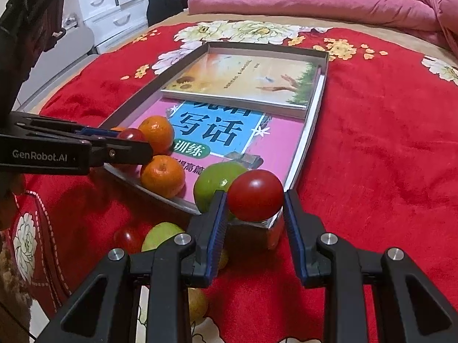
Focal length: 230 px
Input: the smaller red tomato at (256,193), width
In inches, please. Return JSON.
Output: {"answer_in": 1.1}
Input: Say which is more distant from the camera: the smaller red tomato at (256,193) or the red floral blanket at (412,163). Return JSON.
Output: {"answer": "red floral blanket"}
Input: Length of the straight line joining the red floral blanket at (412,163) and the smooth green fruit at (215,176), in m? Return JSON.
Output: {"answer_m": 0.185}
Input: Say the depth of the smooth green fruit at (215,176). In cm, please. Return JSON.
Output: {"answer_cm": 14.7}
